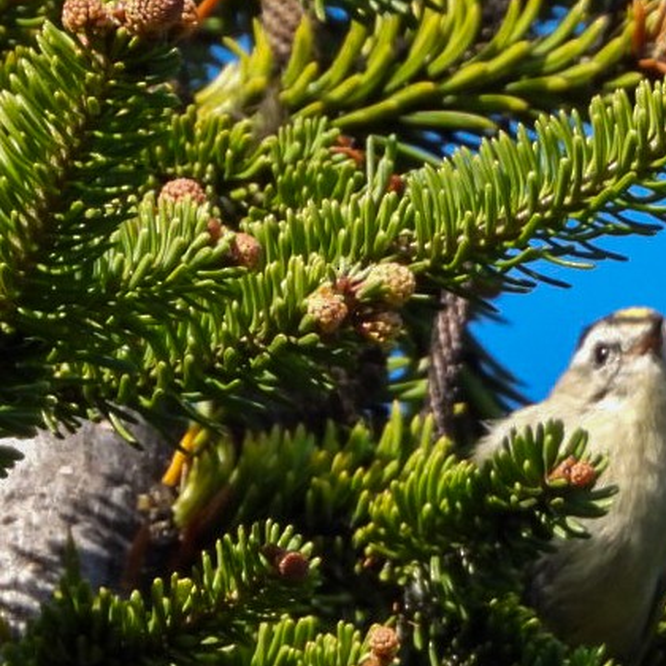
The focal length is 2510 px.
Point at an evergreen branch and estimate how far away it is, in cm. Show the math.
Position in the image: (433, 68)
Edges: (202, 91), (630, 49)
Size in pixels = √((630 − 202)² + (91 − 49)²) = 430 px
Real size ≈ 8.6 cm
Depth = focal length × real size / size in pixels = 2510 × 8.6 / 430 = 50.2 cm
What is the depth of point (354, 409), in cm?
51.5
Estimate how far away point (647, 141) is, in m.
0.36
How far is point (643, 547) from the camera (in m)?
0.62
